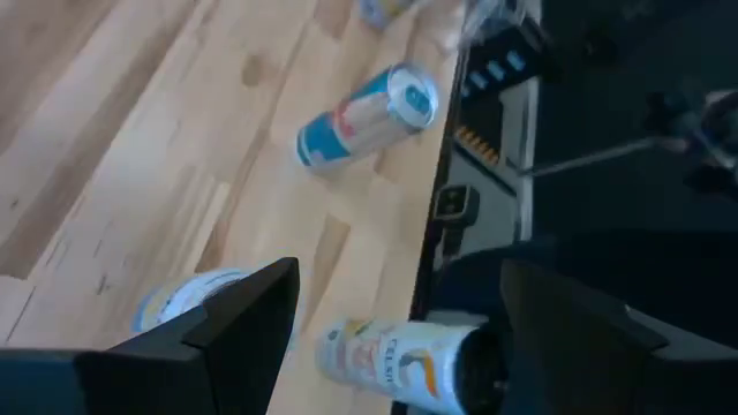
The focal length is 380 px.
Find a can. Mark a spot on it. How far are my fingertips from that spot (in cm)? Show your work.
Where the fingertips would meet: pixel (406, 275), depth ~ 11.0 cm
Can: pixel (388, 111), depth ~ 26.7 cm
Ahead = object depth - fingertip depth = 26.7 - 11.0 = 15.7 cm
Right of the fingertips ~ 0.2 cm
Down from the fingertips ~ -9.0 cm
Total distance = sqrt(ahead**2 + right**2 + down**2) = sqrt(15.7**2 + 0.2**2 + (-9.0)**2) = 18.1 cm
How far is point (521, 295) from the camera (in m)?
0.095
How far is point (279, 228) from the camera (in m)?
0.334
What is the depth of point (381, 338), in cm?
27.5
